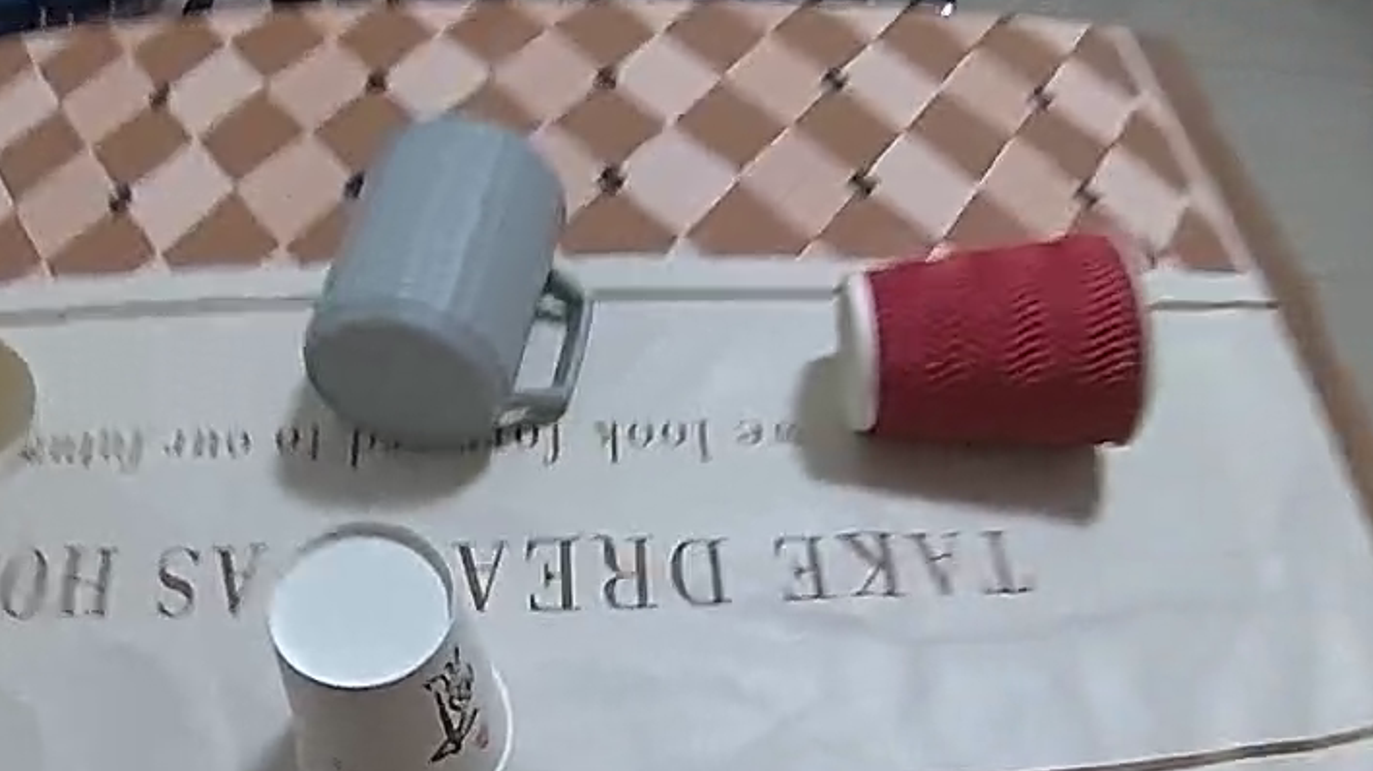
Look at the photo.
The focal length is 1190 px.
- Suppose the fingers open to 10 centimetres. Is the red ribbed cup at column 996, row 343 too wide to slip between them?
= no
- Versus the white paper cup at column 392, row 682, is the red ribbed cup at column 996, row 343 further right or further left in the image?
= right
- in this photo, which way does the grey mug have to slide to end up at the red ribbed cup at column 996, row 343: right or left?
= right
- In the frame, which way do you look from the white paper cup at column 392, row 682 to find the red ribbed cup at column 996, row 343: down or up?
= up
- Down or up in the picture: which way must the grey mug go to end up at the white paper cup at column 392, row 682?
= down
